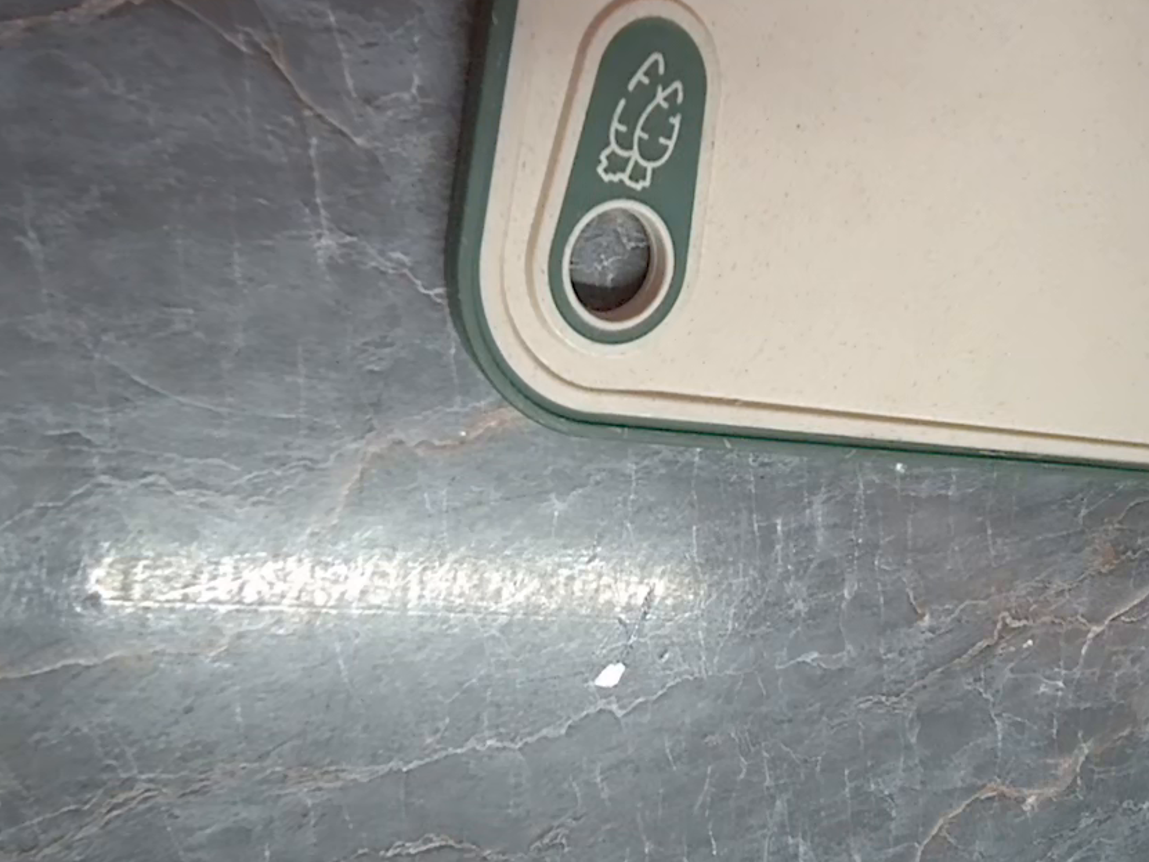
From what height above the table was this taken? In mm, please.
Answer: It's 199 millimetres up.
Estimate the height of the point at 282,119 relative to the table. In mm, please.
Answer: Its height is 0 millimetres.
